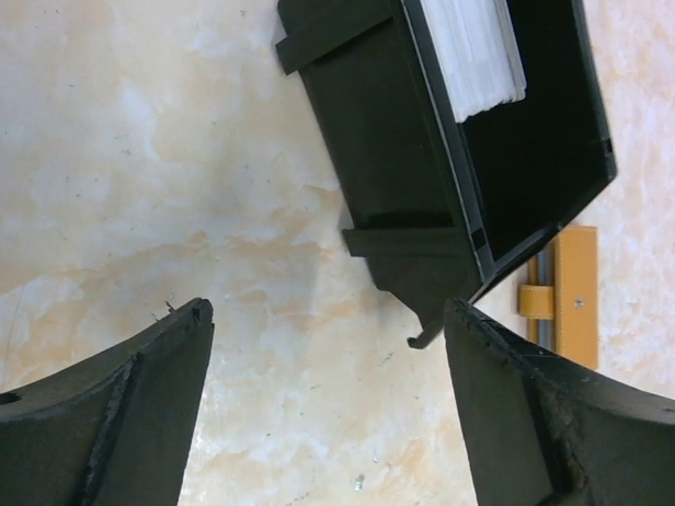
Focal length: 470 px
Operator: Camera-to-pixel (336,474) range?
[a] 2.6 inches
[b] 9.3 inches
[c] 6.1 inches
[d] 4.0 inches
Robot: [b] 9.3 inches
Operator: What's the camera's distance to pixel (227,289)?
[a] 4.8 inches
[b] 7.9 inches
Robot: [b] 7.9 inches
Operator: What depth would a depth sensor at the camera report for pixel (298,184)?
[a] 4.1 inches
[b] 8.7 inches
Robot: [b] 8.7 inches
Operator: depth of pixel (376,148)
[a] 7.7 inches
[b] 12.2 inches
[c] 19.1 inches
Robot: [a] 7.7 inches
Operator: Distance between pixel (227,289) and pixel (376,319) please
[a] 28.4 inches
[b] 14.0 inches
[c] 3.4 inches
[d] 6.9 inches
Robot: [c] 3.4 inches
Operator: How far away from the viewer does pixel (115,68) sit?
[a] 6.8 inches
[b] 13.2 inches
Robot: [a] 6.8 inches
Operator: Depth-wise, which is further back, pixel (376,319) or pixel (622,395)?
[a] pixel (622,395)
[b] pixel (376,319)
Robot: [b] pixel (376,319)
Operator: Can you measure pixel (298,184) to pixel (336,474)?
[a] 45.4 inches
[b] 11.3 inches
[c] 5.7 inches
[d] 22.7 inches
Robot: [c] 5.7 inches
